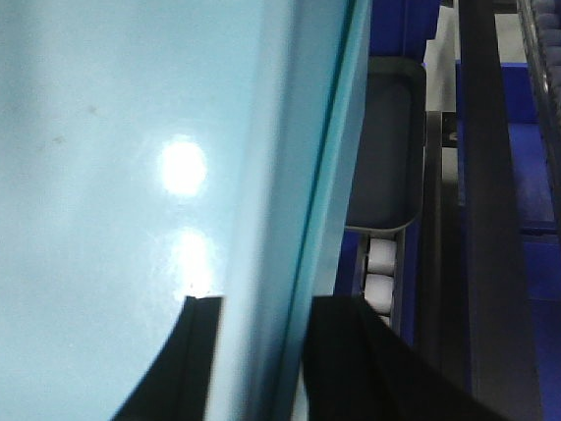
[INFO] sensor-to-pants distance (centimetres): no pants visible
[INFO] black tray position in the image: (x=385, y=143)
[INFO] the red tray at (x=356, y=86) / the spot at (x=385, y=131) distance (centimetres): not in this picture
